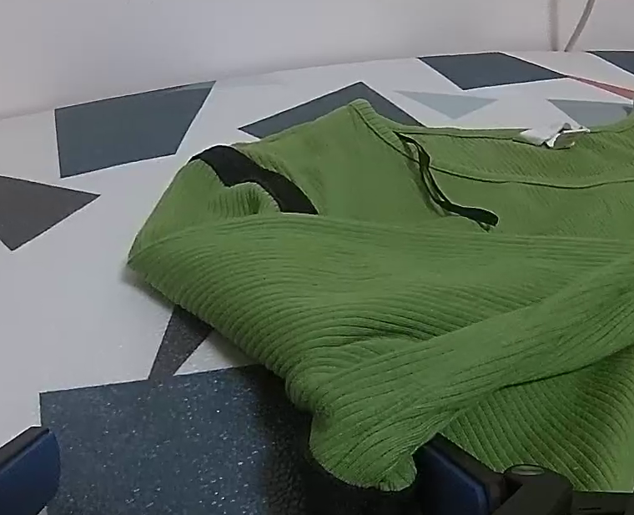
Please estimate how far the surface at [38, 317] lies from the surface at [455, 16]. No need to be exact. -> 40 centimetres
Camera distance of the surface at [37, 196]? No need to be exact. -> 29 centimetres
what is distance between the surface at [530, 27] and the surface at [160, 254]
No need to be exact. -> 43 centimetres
